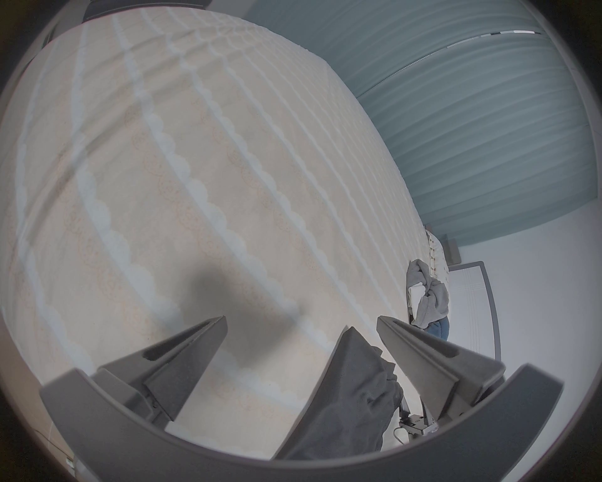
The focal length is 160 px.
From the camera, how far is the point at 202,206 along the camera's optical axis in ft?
0.41

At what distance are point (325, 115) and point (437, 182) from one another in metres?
1.37

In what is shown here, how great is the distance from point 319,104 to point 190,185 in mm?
411

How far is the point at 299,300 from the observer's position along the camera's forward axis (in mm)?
170

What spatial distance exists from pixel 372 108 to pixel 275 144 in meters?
1.39

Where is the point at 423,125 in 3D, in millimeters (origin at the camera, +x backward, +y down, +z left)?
(-907, -901, -956)

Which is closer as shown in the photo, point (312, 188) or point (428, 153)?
point (312, 188)

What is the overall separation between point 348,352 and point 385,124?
1.54m

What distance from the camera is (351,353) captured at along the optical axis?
7.04 inches

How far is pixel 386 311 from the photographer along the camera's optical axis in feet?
1.01

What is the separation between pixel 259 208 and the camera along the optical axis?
0.16 m

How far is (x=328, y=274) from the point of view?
21.0cm

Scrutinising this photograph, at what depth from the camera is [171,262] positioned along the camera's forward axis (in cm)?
10.0

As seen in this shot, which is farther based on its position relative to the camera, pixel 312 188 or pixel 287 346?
pixel 312 188

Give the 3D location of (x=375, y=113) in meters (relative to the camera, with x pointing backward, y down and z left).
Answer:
(-1.035, -1.042, -0.606)

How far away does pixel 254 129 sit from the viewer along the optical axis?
7.14 inches

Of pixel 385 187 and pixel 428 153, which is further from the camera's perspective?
pixel 428 153

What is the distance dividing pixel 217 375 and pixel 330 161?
0.34m

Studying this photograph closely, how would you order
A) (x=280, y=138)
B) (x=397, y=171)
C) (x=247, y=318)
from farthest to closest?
1. (x=397, y=171)
2. (x=280, y=138)
3. (x=247, y=318)

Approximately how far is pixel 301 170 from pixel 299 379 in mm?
262

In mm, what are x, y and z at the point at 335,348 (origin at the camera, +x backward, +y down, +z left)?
(-187, 140, -45)

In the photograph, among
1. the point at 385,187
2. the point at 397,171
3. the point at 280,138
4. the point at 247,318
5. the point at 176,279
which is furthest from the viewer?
the point at 397,171

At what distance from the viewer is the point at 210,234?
0.12 meters
